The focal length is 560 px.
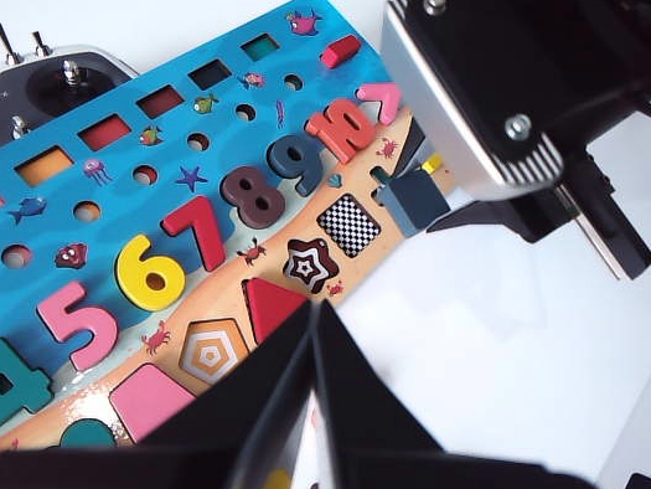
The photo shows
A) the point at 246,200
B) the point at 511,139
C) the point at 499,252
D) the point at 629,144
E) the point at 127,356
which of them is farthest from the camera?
the point at 629,144

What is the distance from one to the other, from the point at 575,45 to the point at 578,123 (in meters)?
0.02

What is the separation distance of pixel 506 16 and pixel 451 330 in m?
0.22

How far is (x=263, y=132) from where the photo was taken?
36.9cm

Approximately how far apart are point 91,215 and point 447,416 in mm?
228

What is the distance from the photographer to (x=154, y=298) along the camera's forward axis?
0.31 m

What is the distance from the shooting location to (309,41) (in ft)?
1.34

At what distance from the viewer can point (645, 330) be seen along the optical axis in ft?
1.20

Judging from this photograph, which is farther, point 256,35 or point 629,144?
point 629,144

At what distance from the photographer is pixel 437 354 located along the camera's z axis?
1.114 ft

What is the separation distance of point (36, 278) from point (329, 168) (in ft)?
0.60

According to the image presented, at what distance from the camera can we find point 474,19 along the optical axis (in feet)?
0.55

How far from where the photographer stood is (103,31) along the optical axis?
1.581 feet

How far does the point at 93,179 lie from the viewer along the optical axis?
1.058 ft

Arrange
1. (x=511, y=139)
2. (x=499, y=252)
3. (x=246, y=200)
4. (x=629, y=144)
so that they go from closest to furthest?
1. (x=511, y=139)
2. (x=246, y=200)
3. (x=499, y=252)
4. (x=629, y=144)

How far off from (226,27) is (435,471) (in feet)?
1.68

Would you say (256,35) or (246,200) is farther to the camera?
(256,35)

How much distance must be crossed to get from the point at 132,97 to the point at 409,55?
0.23 metres

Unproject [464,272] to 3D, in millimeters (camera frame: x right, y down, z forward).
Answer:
(94, 19, 377)

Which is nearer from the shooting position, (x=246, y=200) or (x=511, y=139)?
(x=511, y=139)

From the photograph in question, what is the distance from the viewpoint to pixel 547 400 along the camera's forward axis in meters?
0.33

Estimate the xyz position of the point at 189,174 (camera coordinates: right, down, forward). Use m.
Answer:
(-0.082, -0.042, 0.341)

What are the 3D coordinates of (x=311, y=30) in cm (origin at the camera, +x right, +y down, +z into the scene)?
(-1.0, -15.9, 41.5)
